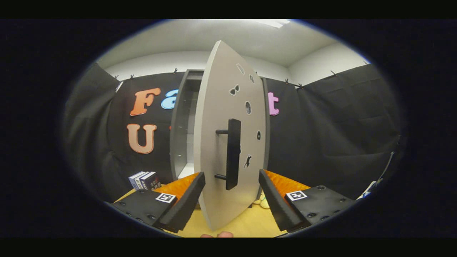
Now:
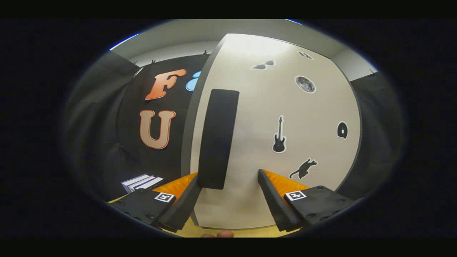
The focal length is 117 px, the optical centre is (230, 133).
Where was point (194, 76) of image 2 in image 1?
[167, 95]
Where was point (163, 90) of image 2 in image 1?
[144, 108]
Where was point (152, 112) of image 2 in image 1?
[138, 126]
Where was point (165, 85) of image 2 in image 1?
[145, 103]
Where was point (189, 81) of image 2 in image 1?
[163, 100]
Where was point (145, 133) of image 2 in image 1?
[134, 142]
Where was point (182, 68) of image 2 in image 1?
[157, 87]
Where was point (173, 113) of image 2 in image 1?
[155, 126]
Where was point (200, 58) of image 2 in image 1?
[171, 76]
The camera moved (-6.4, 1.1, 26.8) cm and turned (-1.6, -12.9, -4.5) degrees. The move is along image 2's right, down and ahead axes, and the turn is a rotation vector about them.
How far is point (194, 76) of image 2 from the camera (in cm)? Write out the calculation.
Match in image 1: (167, 95)
Lens distortion: too large to triangulate
Estimated depth ≈ 75.5 cm
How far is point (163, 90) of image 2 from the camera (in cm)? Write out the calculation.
Match in image 1: (144, 108)
Lens distortion: too large to triangulate
Estimated depth ≈ 72.6 cm
